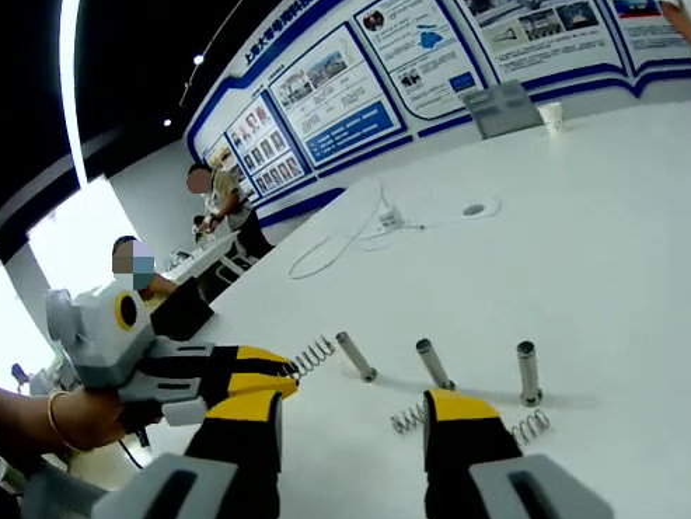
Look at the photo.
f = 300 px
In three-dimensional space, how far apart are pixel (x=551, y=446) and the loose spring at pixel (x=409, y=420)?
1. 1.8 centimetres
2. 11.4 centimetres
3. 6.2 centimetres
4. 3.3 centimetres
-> 2.
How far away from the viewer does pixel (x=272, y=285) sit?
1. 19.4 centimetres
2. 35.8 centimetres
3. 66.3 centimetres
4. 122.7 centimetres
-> 3.
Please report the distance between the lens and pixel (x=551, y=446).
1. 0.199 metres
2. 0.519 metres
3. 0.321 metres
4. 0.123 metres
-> 4.
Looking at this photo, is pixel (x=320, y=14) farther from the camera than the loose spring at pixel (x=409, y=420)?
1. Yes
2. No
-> 1.
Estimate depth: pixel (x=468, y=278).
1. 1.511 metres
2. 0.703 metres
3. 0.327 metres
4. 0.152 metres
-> 3.
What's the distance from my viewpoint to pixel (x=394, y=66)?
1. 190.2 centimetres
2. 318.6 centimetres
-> 1.
